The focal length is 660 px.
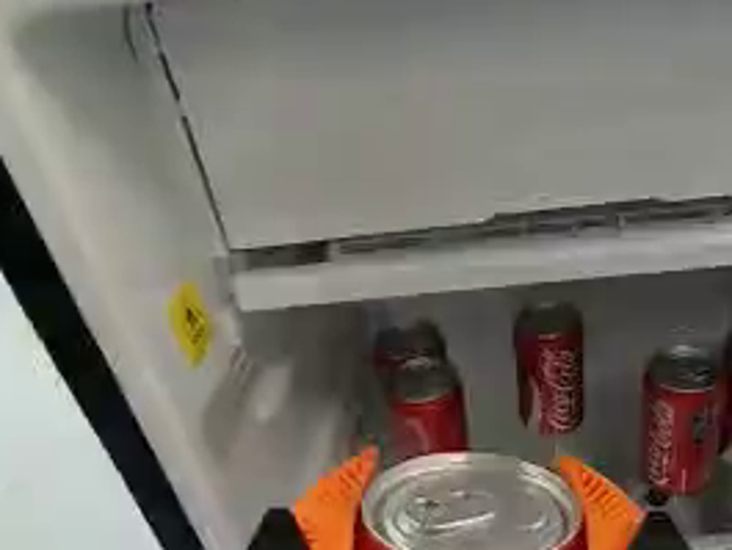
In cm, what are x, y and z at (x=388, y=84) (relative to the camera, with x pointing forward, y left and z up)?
(28.4, -1.0, 7.5)

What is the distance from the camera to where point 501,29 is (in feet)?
0.880

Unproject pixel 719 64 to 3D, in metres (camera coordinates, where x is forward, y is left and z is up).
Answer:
(0.267, -0.145, 0.086)

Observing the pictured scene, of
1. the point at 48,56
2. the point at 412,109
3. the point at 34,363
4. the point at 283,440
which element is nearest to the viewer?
the point at 48,56

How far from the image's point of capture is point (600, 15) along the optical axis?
26.2 cm

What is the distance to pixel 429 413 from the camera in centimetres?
46.8

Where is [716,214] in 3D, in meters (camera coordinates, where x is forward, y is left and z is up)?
(0.301, -0.167, 0.030)

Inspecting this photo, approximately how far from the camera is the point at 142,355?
0.276m

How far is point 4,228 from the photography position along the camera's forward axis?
0.844ft

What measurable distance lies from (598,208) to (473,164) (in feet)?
0.220

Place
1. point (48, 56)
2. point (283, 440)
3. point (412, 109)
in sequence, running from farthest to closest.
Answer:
point (283, 440), point (412, 109), point (48, 56)

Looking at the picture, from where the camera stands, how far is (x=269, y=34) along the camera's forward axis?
28.0cm

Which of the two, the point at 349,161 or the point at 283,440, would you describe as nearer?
the point at 349,161

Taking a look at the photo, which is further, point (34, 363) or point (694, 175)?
point (34, 363)

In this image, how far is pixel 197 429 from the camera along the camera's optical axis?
0.305 metres

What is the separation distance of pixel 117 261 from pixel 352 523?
15.4 cm

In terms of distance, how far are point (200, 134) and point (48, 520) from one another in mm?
1053

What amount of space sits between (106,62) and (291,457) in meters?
0.235

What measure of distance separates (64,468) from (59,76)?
117.9 centimetres

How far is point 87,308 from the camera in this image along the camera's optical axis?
0.266 metres

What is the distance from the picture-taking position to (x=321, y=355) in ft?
1.551

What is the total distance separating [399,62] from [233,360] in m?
0.165

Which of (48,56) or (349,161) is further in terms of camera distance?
(349,161)
